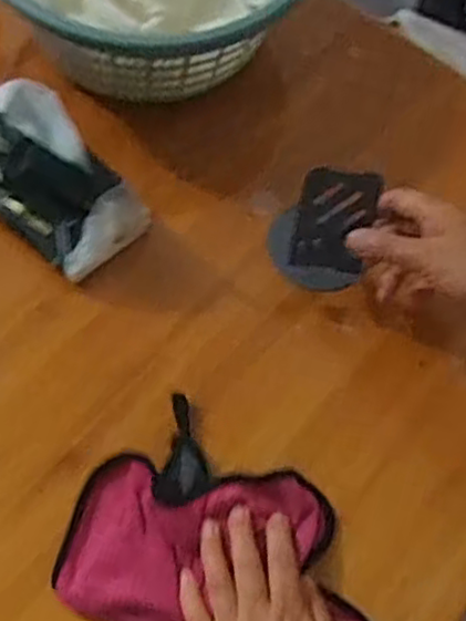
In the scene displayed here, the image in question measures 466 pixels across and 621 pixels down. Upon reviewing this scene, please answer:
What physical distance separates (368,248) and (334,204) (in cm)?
4.5

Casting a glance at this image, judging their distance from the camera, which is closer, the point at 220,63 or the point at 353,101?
the point at 220,63

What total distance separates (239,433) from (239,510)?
0.076 meters

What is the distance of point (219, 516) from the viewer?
53.0 centimetres

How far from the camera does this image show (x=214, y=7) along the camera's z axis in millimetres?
749

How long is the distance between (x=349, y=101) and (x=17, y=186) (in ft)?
1.099

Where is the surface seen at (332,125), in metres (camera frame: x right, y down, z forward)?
(0.091, -0.168, 0.767)

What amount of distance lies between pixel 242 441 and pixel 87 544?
0.476ft

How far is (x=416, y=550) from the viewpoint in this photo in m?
0.550

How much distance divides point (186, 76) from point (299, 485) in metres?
0.366

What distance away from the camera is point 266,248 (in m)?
0.671

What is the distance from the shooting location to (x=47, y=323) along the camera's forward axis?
1.939 ft

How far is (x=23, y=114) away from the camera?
601mm

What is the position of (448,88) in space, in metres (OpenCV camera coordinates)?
(0.202, -0.203, 0.782)

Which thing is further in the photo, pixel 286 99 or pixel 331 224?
pixel 286 99

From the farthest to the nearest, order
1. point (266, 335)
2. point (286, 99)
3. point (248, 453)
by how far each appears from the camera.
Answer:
1. point (286, 99)
2. point (266, 335)
3. point (248, 453)

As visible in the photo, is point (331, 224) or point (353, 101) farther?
point (353, 101)

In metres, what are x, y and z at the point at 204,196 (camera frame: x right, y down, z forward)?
(-0.029, -0.098, 0.707)

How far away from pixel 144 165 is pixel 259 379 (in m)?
0.233

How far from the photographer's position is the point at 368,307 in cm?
64.8

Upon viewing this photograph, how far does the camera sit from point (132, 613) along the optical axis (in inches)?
19.19

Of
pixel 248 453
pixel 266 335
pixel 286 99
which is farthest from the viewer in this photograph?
pixel 286 99

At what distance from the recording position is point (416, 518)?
1.855ft
